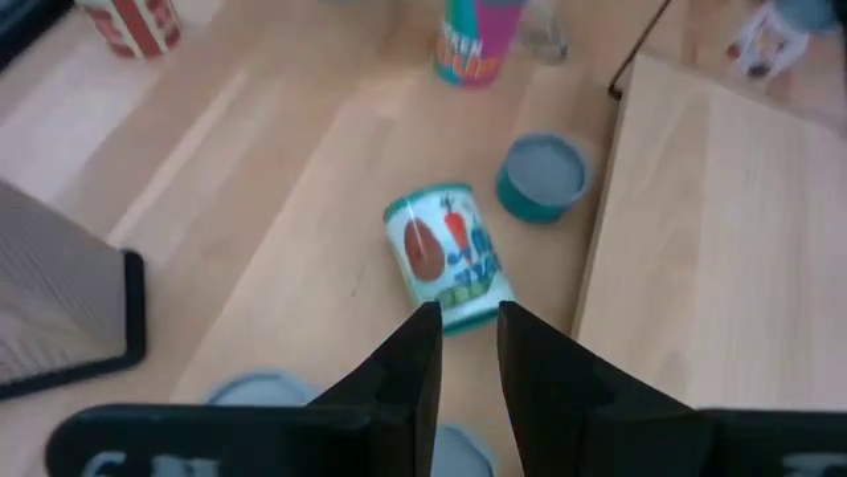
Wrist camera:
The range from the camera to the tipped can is 251 millimetres.
